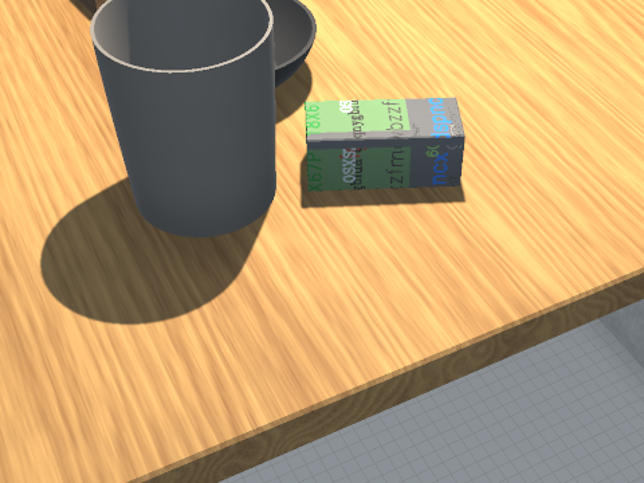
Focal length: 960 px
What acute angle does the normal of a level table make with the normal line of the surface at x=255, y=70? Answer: 89°
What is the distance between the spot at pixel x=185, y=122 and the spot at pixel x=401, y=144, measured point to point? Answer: 13.3 cm
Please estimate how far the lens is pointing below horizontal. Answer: 44°
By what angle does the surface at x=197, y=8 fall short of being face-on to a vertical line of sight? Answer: 88°
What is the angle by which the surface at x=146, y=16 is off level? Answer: 88°
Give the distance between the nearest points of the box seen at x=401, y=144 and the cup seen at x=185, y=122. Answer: 1.7 cm
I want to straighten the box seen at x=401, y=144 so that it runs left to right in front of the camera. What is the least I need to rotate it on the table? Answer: 2°
